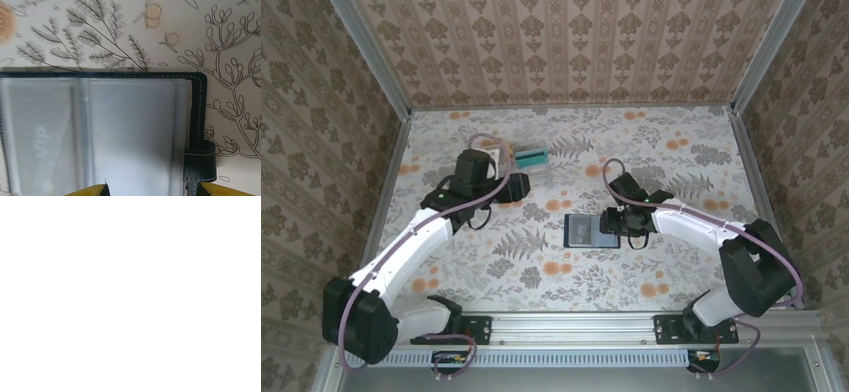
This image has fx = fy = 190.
[request] The strap at (200, 160) sits on which side of the fingers, left or right?
[reply] right
[request] Camera view: the credit card marked VIP at (38, 143) left or right of the gripper?
[reply] left
[request] I'd like the distance from the camera to the strap at (200, 160). In cm, please. Leave out the unit.
[reply] 11.0
[request] how far up or down should you move the gripper, in its own frame, to line up on the strap at (200, 160)? In cm, please. Leave out the unit. Count up as positive.
[reply] 0.3
[request] What is the depth gap between the gripper fingertips and the credit card marked VIP at (38, 143), along the approach direction only? In cm, please. Leave out the unit.
[reply] 5.2
